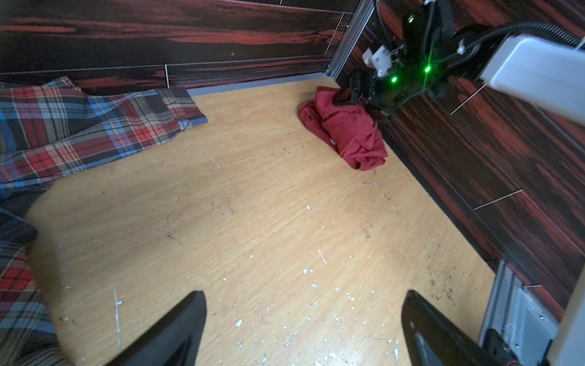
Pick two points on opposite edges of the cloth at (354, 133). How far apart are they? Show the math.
True span ≈ 23.3 cm
Edge pixels: (315, 99), (385, 160)
Span in the image = √((385 − 315)² + (160 − 99)²) = 93 px
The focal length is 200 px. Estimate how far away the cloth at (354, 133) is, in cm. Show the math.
Distance = focal length × true span ÷ span in the image = 200 × 23.3 ÷ 93 = 50.1 cm
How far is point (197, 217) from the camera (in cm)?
32.3
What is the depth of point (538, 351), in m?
0.459
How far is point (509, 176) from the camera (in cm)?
49.2
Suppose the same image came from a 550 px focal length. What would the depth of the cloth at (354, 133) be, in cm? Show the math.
Distance = focal length × true span ÷ span in the image = 550 × 23.3 ÷ 93 = 137.8 cm
